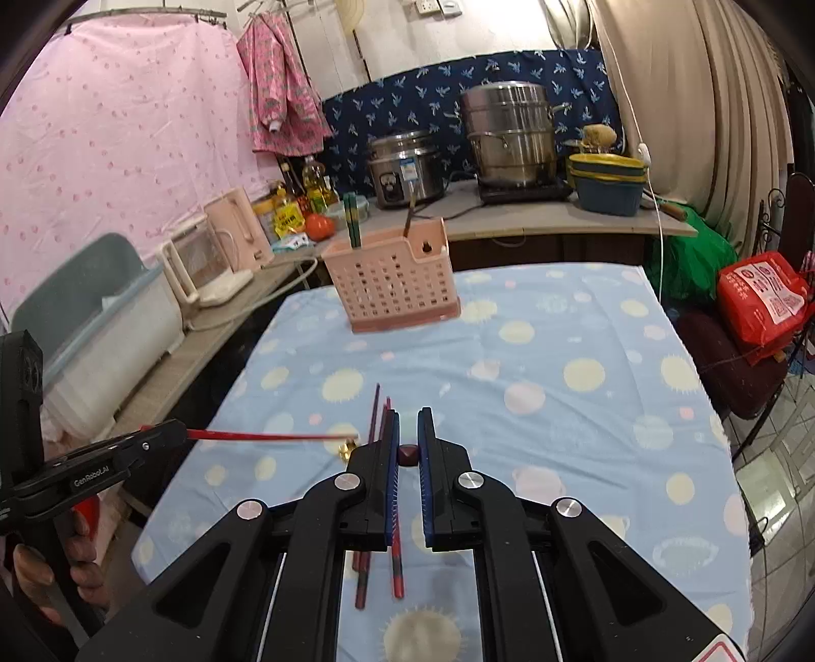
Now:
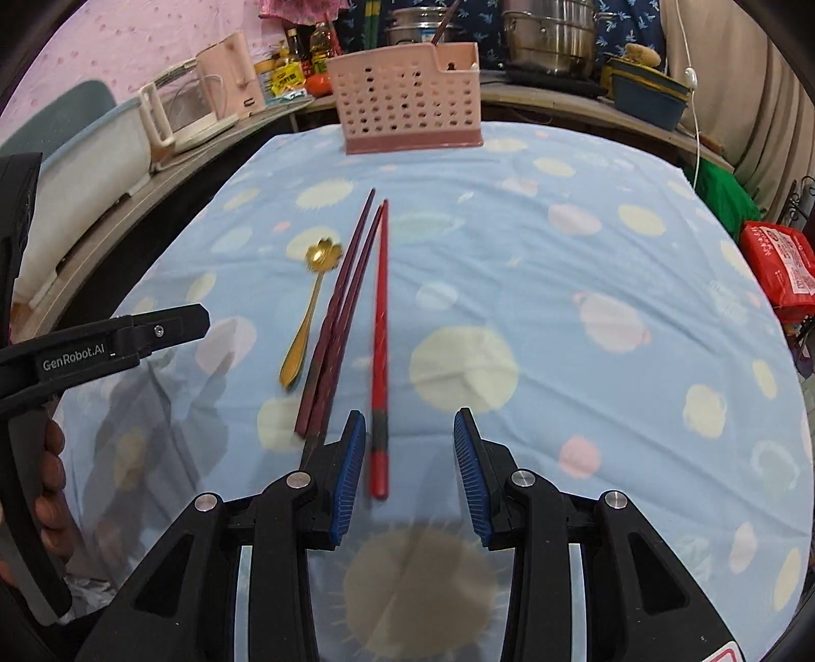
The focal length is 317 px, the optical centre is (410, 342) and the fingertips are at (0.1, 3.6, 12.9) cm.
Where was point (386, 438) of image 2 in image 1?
[400, 569]
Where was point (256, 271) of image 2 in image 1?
[306, 460]
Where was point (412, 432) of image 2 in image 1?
[417, 564]
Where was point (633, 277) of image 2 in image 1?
[562, 443]
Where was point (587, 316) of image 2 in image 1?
[520, 487]
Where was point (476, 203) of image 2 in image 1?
[452, 395]
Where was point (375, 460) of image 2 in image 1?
[395, 579]
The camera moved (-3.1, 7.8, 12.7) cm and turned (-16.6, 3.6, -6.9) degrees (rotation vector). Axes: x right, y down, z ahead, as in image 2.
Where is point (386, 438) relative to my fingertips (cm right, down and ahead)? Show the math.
In image 1: (400, 569)
Lens distortion: too large to triangulate
Depth ≈ 13.5 cm
Right of the camera = (x - centre x) · depth / focal length = (386 - 410) · 13.5 / 317 = -1.0 cm
Down from the camera = (y - centre y) · depth / focal length = (438 - 342) · 13.5 / 317 = 4.1 cm
From the fingertips = (right, down, depth) - fingertips = (-1.0, 4.1, 13.5) - (0.1, 3.6, 12.9) = (-1.1, 0.5, 0.6) cm
Between the fingers? yes
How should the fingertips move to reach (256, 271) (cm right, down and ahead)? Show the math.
In image 1: (306, 460)
Lens distortion: too large to triangulate
Depth ≈ 22.8 cm
Right of the camera ≈ -12.3 cm
Down from the camera ≈ -5.7 cm
From the fingertips = (right, down, depth) - fingertips = (-12.3, -5.7, 22.8) - (0.1, 3.6, 12.9) = (-12.4, -9.3, 9.9) cm
Between the fingers? no
